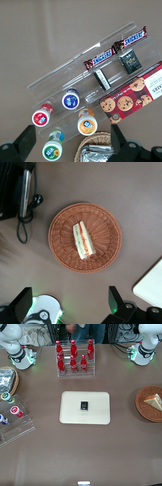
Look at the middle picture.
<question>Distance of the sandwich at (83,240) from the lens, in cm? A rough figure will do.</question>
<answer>Roughly 49 centimeters.</answer>
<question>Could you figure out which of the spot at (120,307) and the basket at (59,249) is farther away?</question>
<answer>The basket at (59,249).</answer>
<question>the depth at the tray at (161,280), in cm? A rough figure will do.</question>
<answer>Roughly 60 centimeters.</answer>
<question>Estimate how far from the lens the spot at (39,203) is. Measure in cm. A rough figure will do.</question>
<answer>Roughly 54 centimeters.</answer>
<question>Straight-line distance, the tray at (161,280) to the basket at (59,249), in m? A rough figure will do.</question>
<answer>Roughly 0.50 meters.</answer>
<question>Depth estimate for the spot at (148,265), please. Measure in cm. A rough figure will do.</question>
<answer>Roughly 59 centimeters.</answer>
